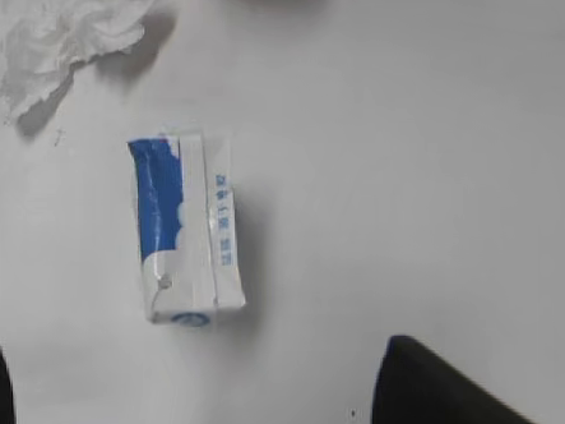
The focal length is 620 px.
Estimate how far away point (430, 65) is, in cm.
32.2
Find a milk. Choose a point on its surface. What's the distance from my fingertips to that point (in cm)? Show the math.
Where the fingertips would meet: at (196, 394), depth ≈ 12.1 cm
Milk: at (185, 230), depth ≈ 21.2 cm
Ahead = object depth - fingertip depth = 21.2 - 12.1 = 9.1 cm
Right of the fingertips ≈ -0.5 cm
Down from the fingertips ≈ -3.6 cm
Distance = sqrt(ahead^2 + right^2 + down^2) = sqrt(9.1^2 + (-0.5)^2 + (-3.6)^2) = 9.8 cm
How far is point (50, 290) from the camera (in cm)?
30.9
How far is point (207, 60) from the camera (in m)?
0.319
